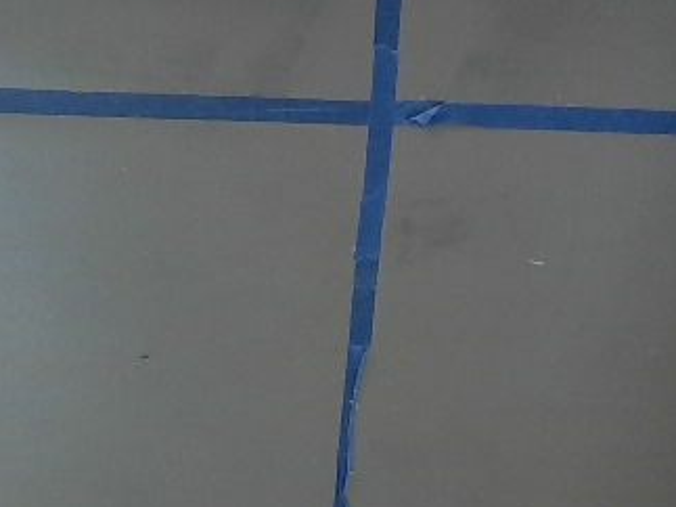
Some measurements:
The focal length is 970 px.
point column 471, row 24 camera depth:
39cm
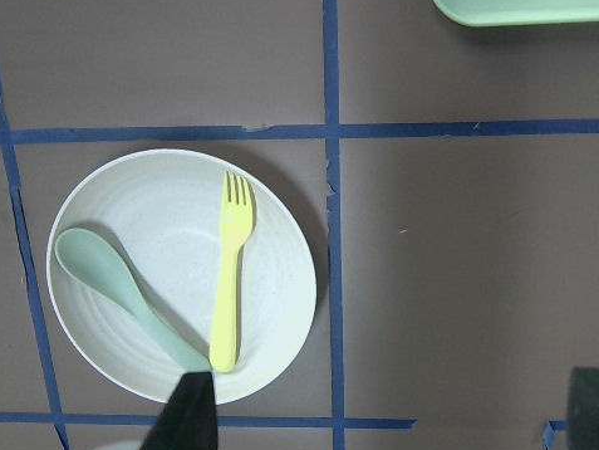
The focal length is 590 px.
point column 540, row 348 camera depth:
43cm
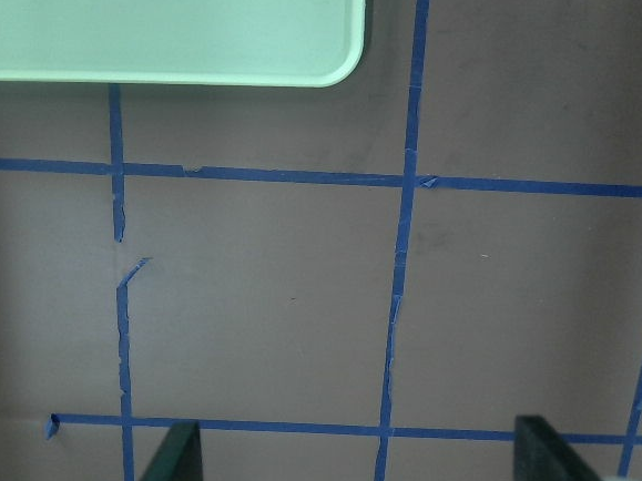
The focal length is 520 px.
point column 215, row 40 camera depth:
40cm
